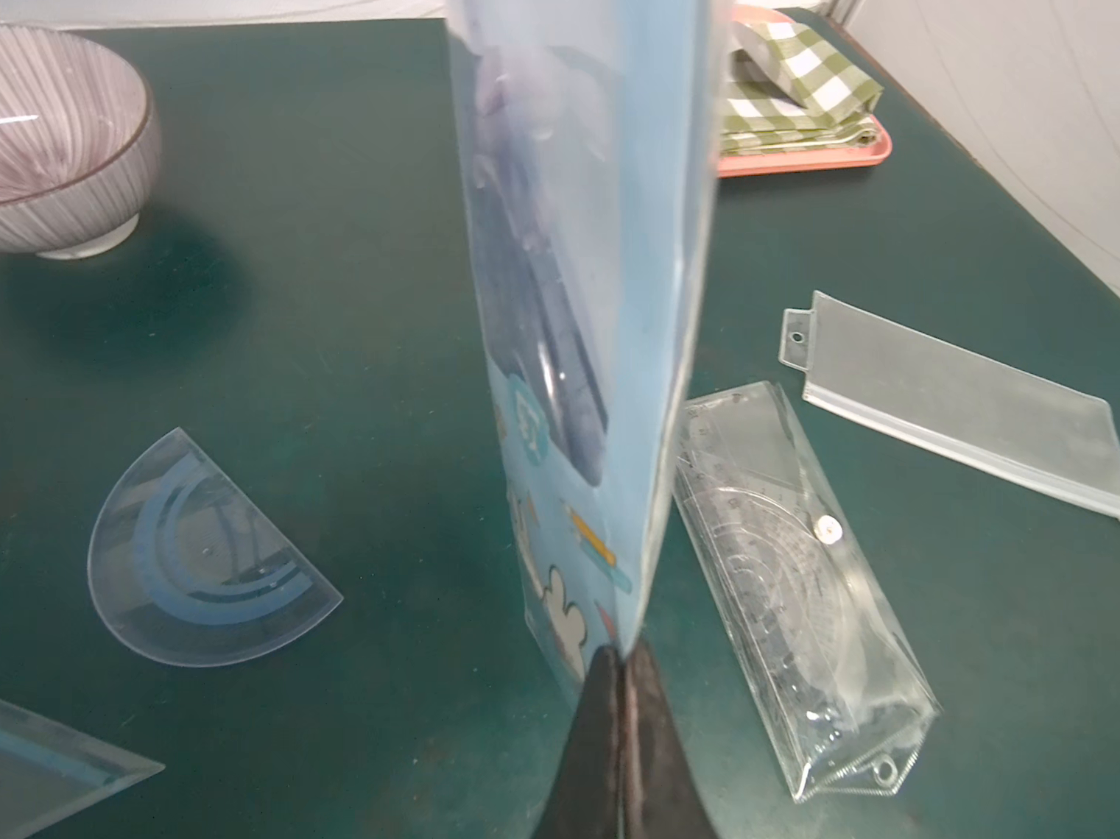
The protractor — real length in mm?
92 mm
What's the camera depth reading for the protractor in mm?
197 mm
